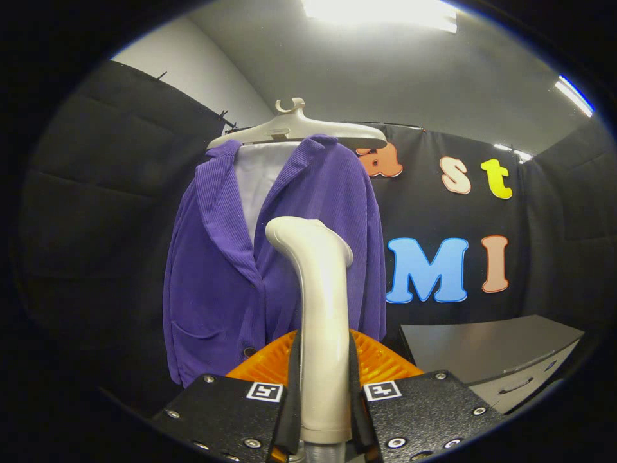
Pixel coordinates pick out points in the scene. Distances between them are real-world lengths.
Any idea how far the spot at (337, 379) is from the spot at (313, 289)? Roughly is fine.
About 6cm.
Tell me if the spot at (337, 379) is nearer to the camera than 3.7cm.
No.
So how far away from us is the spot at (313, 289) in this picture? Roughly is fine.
About 12cm.
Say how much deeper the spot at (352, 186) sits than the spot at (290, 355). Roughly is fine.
About 20cm.
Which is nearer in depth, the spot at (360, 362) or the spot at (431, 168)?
The spot at (360, 362).
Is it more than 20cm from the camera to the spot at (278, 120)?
Yes.
